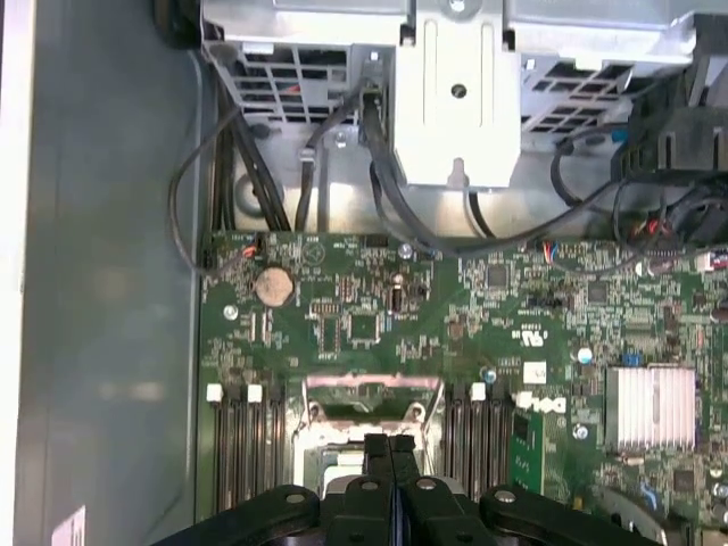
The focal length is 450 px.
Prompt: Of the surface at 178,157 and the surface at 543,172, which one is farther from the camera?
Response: The surface at 543,172.

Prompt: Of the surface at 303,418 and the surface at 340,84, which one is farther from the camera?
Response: The surface at 303,418.

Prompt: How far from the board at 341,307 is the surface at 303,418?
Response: Approximately 6.3 cm.

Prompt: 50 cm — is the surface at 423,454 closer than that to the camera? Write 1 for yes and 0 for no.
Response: 1

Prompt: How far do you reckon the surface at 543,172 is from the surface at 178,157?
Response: Approximately 20.3 cm.

